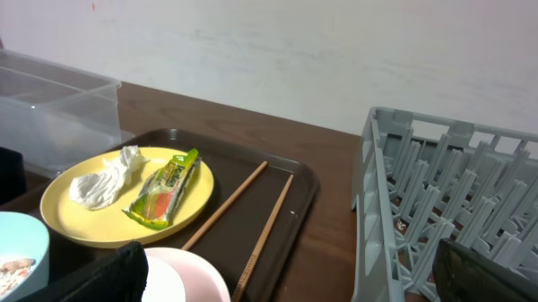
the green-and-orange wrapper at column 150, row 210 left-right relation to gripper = left
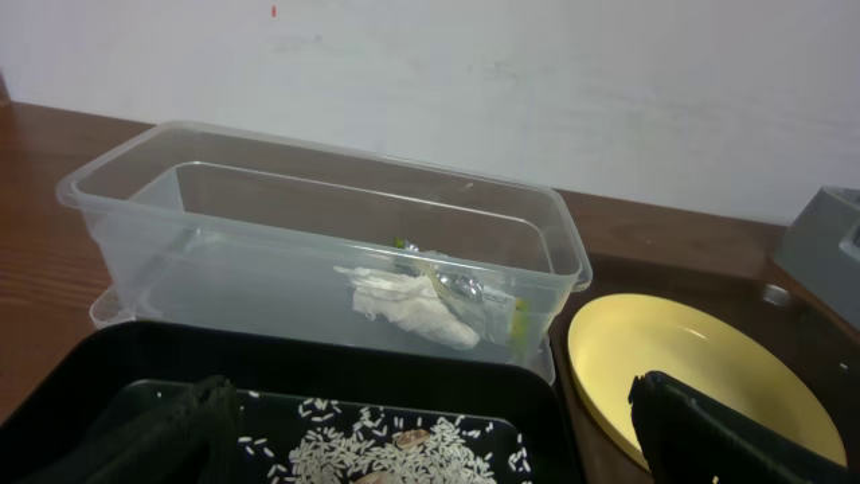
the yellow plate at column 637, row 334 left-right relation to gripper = right
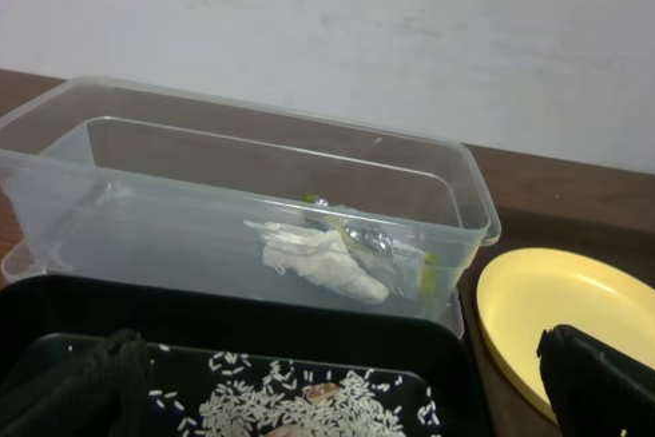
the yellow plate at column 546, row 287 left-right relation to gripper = right
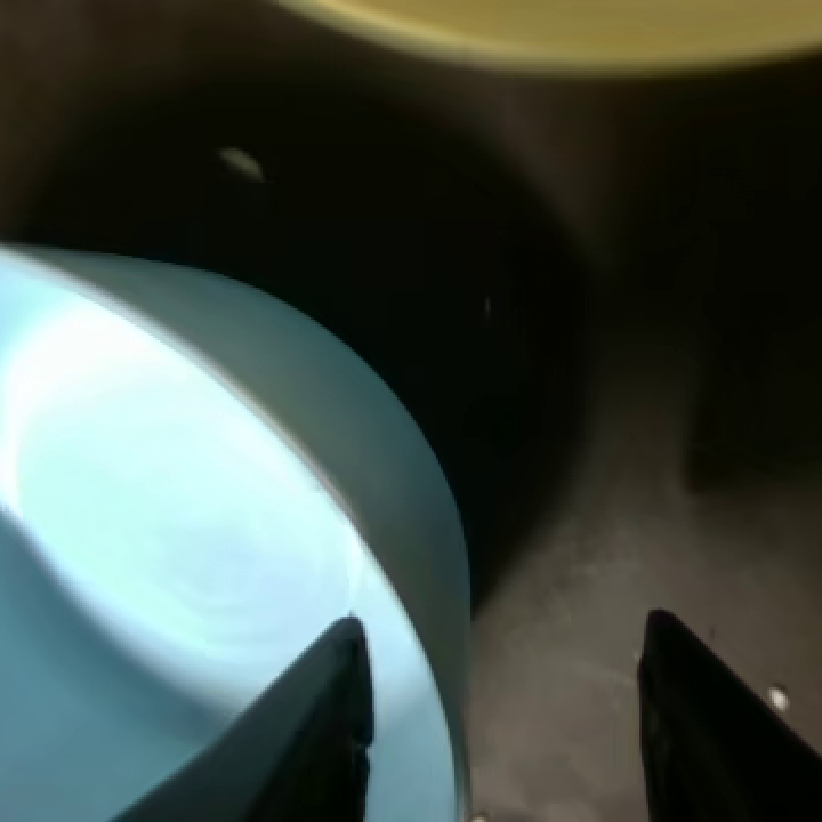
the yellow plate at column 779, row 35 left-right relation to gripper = right
